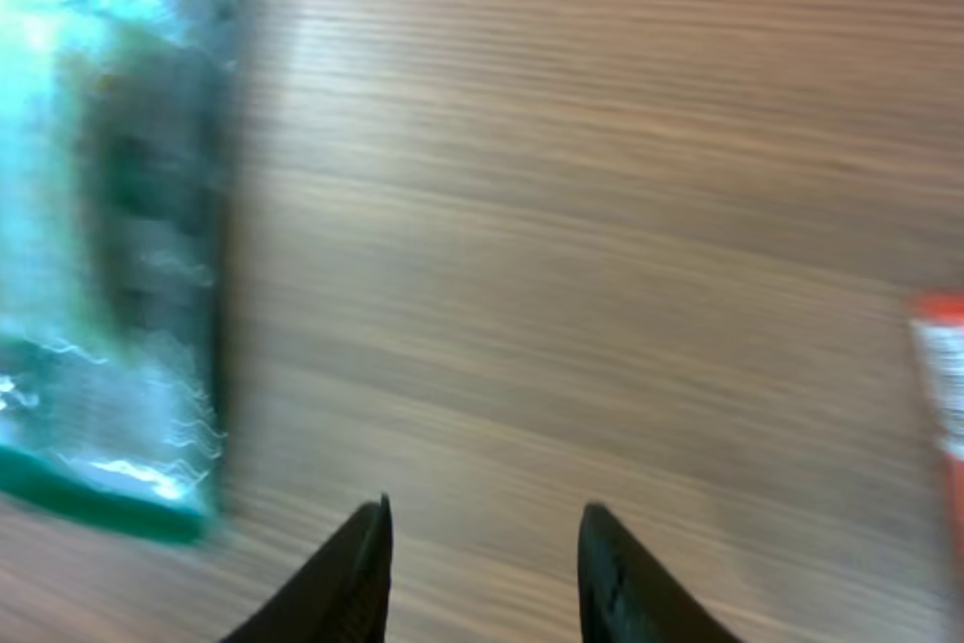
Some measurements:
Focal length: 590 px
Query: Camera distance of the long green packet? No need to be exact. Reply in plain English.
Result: Relative to the camera, the long green packet sits at a depth of 20 cm.
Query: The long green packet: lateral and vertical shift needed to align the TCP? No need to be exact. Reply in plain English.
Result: For a straight-on approach to the long green packet, shift the end effector 14 cm to the left and 6 cm up.
